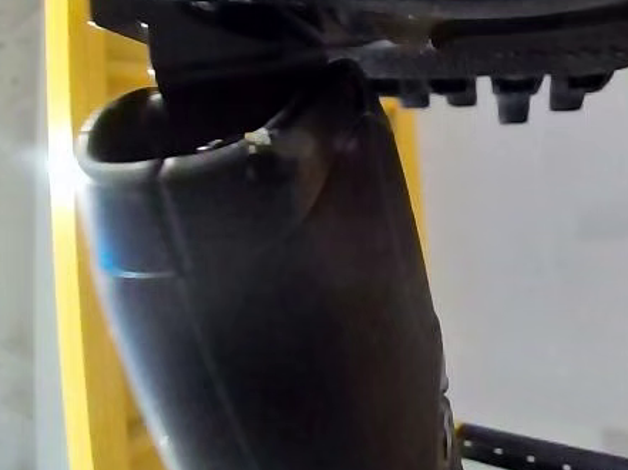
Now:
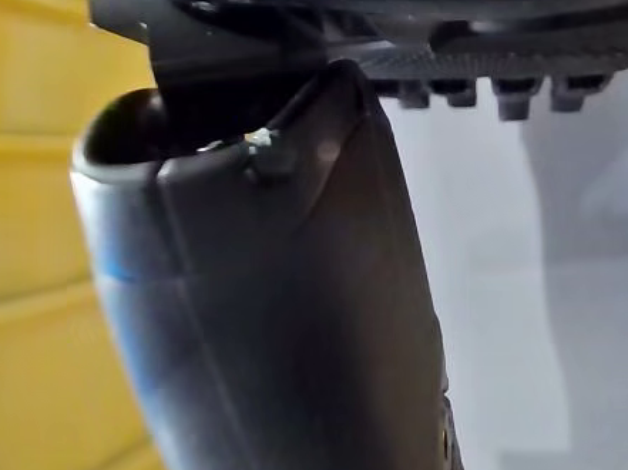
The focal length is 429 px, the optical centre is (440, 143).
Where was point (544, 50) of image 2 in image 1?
on the gripper
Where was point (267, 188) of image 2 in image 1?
on the gripper
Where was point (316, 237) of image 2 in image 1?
on the gripper
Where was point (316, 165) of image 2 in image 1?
on the gripper
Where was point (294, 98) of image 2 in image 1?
on the gripper
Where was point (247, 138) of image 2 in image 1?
on the gripper
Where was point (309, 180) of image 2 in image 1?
on the gripper
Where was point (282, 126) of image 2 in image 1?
on the gripper
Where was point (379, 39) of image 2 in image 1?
on the gripper
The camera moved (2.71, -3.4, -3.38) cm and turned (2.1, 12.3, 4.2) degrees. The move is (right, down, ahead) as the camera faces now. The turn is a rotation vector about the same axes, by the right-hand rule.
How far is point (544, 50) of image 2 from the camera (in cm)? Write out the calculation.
Match in image 1: it moves with the camera, so can't triangulate
Depth by eye ≈ 7.6 cm
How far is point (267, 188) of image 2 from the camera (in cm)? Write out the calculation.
Match in image 1: it moves with the camera, so can't triangulate
Depth by eye ≈ 5.7 cm
